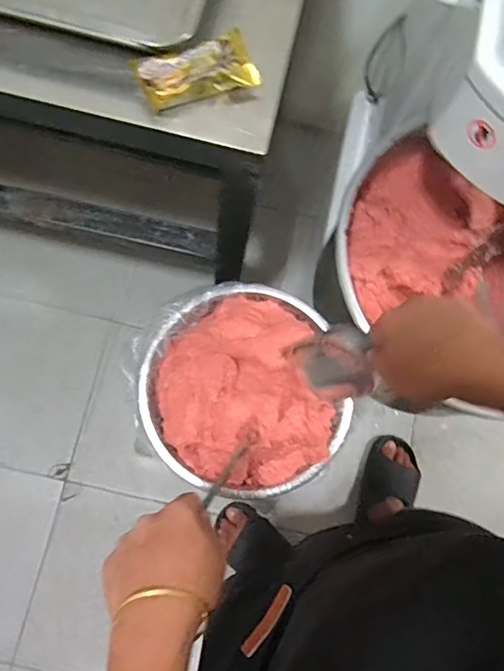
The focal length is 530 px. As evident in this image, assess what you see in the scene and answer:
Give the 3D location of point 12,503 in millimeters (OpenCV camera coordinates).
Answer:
(-618, 435, 1357)

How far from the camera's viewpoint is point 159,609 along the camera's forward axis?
374 mm

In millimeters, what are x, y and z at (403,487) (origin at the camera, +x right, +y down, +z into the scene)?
(355, 355, 1230)

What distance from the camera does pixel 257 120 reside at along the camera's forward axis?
567 mm

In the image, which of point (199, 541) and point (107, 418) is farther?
point (107, 418)

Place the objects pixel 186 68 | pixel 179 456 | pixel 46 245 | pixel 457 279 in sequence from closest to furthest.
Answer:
1. pixel 186 68
2. pixel 179 456
3. pixel 457 279
4. pixel 46 245

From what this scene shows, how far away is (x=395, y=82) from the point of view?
1066 millimetres

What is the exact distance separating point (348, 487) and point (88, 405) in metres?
0.65

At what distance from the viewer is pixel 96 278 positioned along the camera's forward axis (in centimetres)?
131.9

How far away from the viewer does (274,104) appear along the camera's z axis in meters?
0.57

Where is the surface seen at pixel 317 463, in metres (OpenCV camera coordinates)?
(0.088, 0.172, 0.704)

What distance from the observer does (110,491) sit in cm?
121.4

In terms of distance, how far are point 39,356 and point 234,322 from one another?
772mm

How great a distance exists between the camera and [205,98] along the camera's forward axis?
562 mm

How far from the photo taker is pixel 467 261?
0.84 m

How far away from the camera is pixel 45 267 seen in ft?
4.37

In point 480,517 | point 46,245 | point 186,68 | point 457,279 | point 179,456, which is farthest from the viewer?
point 46,245

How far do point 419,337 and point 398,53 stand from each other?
0.81 m

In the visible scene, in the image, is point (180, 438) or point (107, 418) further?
point (107, 418)

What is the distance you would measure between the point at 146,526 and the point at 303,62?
1.20m

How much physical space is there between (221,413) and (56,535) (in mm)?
761

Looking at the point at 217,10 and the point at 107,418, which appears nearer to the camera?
the point at 217,10

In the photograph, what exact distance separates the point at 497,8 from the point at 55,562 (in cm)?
126.1
